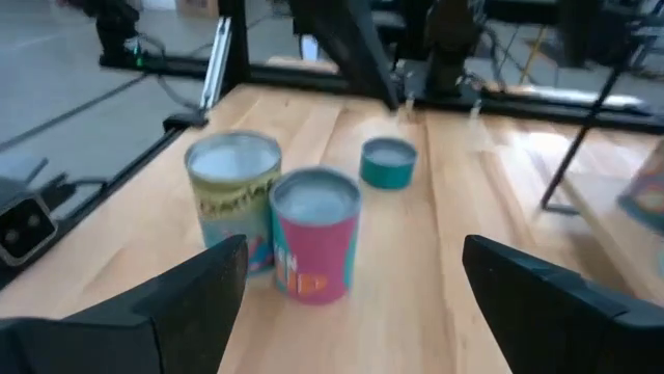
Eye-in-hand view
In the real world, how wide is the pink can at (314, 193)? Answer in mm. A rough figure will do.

55

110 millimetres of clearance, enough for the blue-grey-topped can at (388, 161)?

Yep

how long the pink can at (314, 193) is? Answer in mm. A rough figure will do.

101

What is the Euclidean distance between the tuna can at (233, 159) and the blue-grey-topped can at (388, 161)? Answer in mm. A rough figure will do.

193

